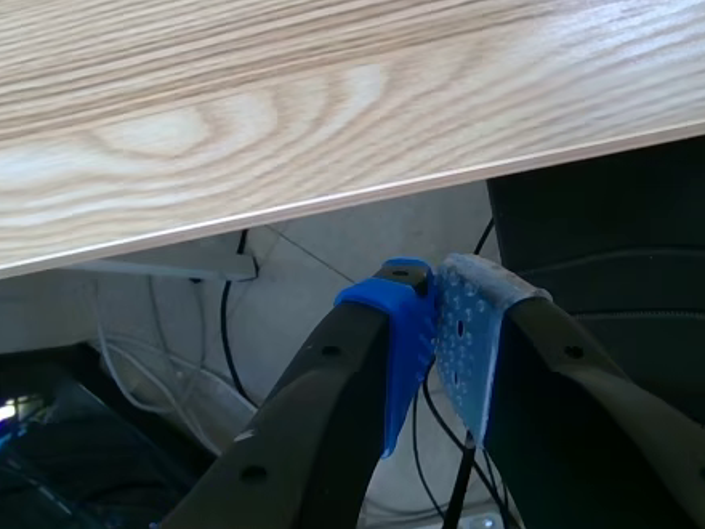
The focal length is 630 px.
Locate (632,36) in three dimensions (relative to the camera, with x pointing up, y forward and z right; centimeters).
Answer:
(6.0, 15.9, 7.3)

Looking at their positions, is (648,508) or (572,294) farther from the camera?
(572,294)

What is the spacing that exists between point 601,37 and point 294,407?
13.4 cm

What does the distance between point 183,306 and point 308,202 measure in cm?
84.1

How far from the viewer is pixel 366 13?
0.566ft

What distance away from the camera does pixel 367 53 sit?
17.2 centimetres

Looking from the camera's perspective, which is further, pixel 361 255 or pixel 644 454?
pixel 361 255

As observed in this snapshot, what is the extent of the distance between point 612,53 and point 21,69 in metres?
0.17

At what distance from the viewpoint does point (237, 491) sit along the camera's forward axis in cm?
6.4

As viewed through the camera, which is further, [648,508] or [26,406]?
[26,406]

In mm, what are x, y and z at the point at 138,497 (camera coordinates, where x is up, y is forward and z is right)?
(-309, 849, -283)

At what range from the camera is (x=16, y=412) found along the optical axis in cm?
86.9

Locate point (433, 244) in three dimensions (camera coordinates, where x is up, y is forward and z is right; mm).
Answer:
(29, 904, 117)

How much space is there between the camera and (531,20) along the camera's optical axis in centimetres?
16.4

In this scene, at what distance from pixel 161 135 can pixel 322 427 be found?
0.13 meters

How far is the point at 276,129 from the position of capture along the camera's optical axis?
176 millimetres

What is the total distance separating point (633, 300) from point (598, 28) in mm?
255

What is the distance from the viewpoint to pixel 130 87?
0.18 meters

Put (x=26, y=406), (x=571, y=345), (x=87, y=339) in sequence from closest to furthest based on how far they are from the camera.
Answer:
(x=571, y=345) → (x=26, y=406) → (x=87, y=339)

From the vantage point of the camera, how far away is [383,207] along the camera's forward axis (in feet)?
3.02

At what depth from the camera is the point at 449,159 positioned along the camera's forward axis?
16.7cm

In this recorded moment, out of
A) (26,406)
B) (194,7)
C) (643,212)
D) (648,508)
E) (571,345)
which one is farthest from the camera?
(26,406)

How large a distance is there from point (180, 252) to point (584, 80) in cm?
59.7
